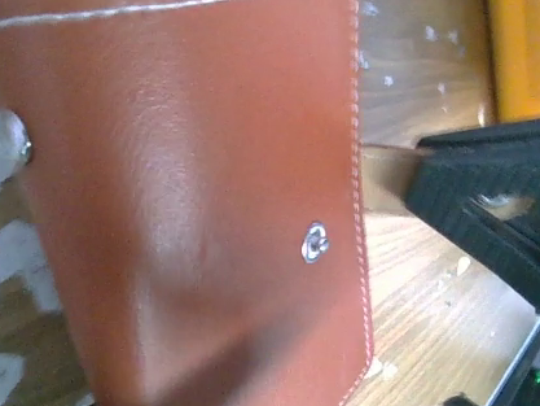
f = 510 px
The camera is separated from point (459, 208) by 0.125 m.
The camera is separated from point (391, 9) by 0.181 m.
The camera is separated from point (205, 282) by 0.089 m.
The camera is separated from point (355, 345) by 0.133 m.
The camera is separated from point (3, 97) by 0.073 m.
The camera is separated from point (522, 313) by 0.421 m.
